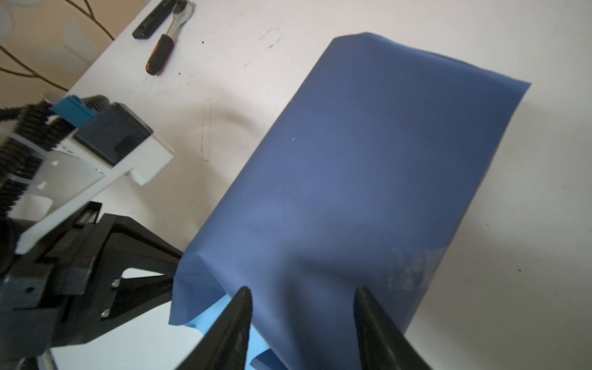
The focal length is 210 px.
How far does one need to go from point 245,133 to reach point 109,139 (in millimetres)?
139

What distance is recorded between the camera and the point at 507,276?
15.7 cm

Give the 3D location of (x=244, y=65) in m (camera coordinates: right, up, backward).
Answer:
(-0.083, 0.152, -0.292)

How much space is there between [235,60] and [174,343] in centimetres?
32.8

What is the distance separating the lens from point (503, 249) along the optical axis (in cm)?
16.3

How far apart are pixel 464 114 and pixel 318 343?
0.482 feet

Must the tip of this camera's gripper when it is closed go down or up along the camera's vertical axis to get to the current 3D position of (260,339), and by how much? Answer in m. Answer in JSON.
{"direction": "down", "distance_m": 0.067}

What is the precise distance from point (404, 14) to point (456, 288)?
28.7 cm

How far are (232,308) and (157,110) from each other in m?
0.33

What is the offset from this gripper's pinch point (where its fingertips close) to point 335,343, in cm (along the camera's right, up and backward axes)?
(1.8, -2.8, -1.1)

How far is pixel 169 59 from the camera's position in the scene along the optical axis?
0.34 m

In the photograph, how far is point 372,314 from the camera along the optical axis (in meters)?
0.08

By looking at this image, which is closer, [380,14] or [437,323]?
[437,323]

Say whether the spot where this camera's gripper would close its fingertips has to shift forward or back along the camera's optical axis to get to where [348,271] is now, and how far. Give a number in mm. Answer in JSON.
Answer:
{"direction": "forward", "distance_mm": 19}

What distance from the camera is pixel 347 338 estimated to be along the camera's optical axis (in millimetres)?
105

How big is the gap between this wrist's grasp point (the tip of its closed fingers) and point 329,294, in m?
0.03

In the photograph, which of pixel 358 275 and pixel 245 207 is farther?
pixel 245 207

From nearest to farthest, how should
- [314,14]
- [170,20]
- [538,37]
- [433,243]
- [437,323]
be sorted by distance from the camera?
1. [433,243]
2. [437,323]
3. [538,37]
4. [314,14]
5. [170,20]

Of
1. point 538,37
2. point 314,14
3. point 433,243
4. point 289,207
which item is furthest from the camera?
point 314,14

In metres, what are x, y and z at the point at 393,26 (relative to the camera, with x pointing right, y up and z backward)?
(0.111, 0.176, -0.253)

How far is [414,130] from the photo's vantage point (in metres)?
0.13

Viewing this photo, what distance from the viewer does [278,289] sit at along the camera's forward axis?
0.390ft

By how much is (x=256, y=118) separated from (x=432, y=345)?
26.6 centimetres

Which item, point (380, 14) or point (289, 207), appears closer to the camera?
point (289, 207)

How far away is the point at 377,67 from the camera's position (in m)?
0.15

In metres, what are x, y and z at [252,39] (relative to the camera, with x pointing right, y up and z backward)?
(-0.075, 0.194, -0.305)

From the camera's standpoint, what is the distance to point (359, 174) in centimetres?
12.7
